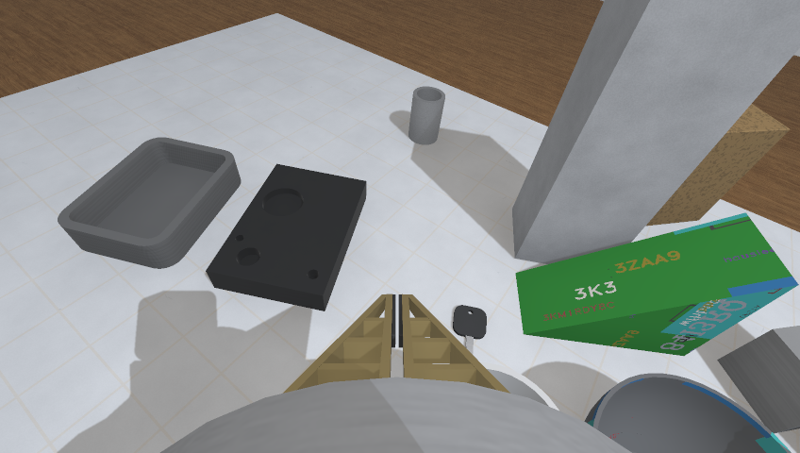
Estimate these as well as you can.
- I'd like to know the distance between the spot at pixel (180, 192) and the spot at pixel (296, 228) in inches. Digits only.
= 5.4
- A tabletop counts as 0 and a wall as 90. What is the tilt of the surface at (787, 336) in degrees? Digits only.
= 1
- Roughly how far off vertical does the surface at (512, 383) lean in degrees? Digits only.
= 7
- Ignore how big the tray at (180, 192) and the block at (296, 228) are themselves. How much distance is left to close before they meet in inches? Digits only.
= 1.4
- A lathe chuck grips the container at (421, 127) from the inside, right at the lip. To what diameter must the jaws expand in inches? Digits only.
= 1.1
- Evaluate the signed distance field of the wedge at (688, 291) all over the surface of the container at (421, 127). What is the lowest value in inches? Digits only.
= 7.7
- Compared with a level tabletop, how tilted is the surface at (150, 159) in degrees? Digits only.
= 90
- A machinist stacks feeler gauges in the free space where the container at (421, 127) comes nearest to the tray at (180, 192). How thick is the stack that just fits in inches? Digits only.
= 7.8
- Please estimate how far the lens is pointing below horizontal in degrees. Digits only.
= 48
